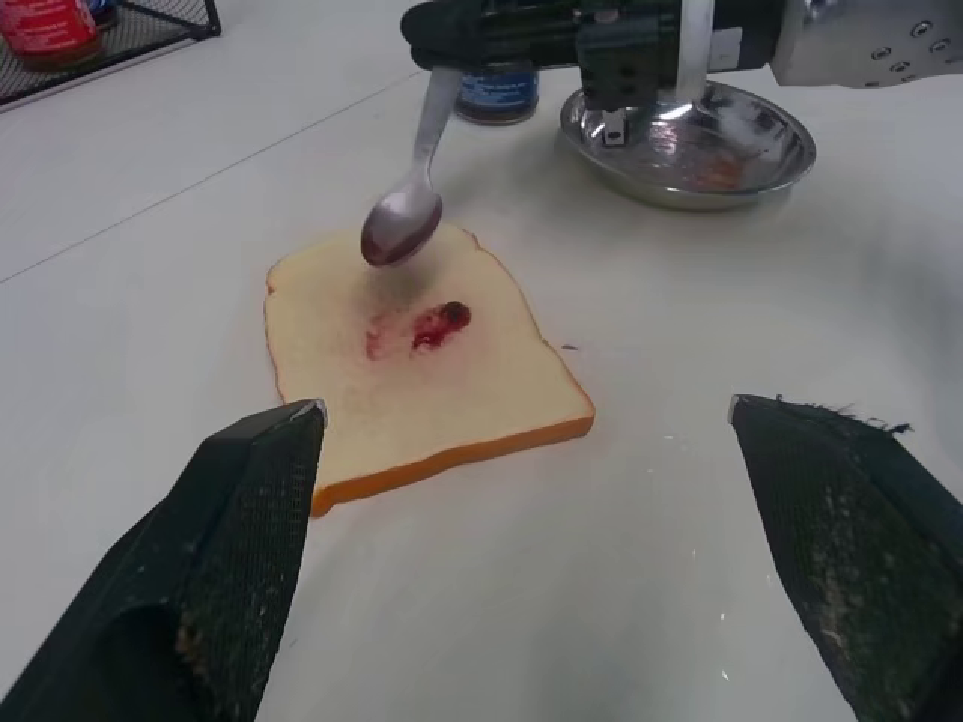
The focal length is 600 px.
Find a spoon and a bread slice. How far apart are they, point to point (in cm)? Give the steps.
Spoon: pixel (407, 223), depth ≈ 26.1 cm
Bread slice: pixel (452, 385), depth ≈ 24.4 cm
Gap in the image plane ≈ 7.4 cm
Depth gap = 26.1 − 24.4 = 1.7 cm
Distance = √(gap in the image plane² + depth gap²) = √(7.4² + 1.7²) = 7.6 cm
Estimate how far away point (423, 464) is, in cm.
21.9
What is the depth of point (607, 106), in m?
0.252
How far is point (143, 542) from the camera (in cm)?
6.1
